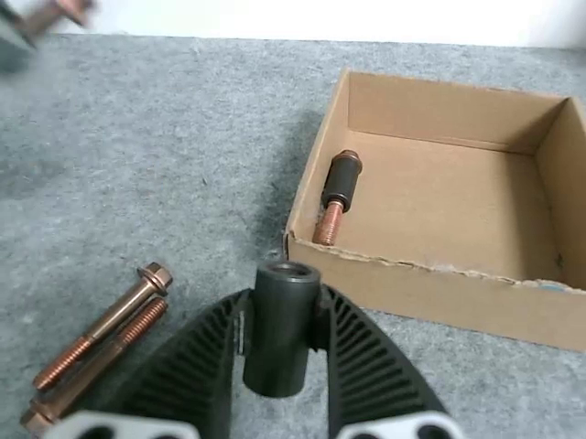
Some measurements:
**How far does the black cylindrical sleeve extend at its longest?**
3.7 cm

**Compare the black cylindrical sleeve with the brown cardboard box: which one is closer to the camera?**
the black cylindrical sleeve

